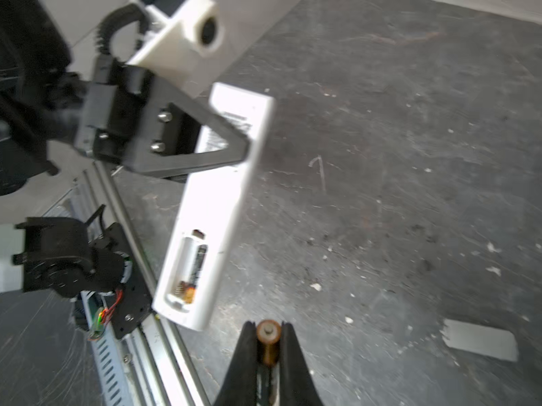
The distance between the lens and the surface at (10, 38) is 14.8 cm.
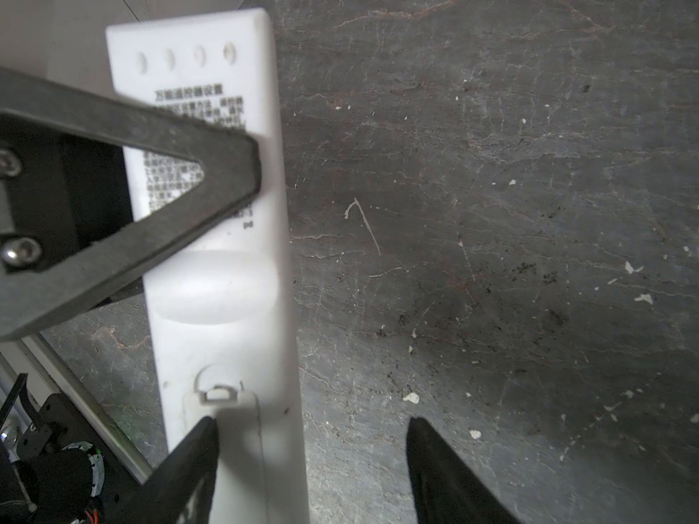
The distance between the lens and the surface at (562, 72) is 34.0 cm.
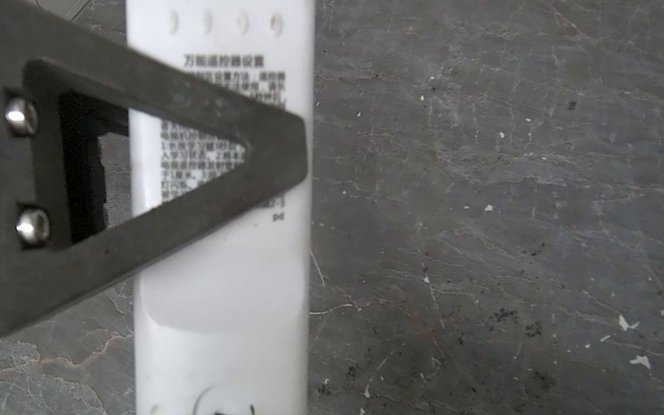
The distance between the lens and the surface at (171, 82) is 9.0 cm.
